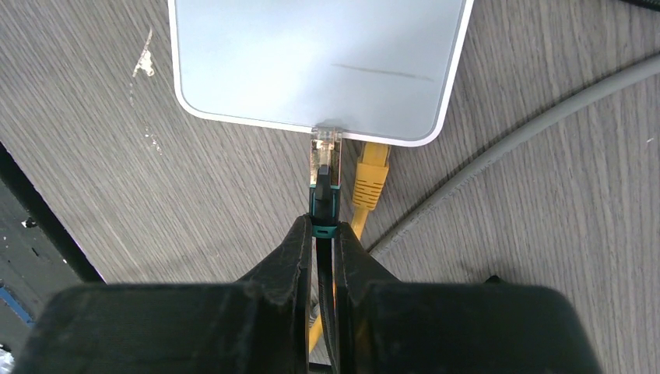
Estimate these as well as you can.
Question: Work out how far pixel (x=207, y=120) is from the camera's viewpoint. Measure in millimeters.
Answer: 158 millimeters.

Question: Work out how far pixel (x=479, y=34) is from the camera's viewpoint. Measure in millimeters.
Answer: 130 millimeters.

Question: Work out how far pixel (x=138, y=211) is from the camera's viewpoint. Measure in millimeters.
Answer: 184 millimeters.

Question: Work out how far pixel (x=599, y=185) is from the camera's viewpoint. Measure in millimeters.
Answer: 148 millimeters.

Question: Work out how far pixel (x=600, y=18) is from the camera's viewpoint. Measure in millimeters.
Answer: 123 millimeters.

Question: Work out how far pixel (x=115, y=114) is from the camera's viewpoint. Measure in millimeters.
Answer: 162 millimeters.

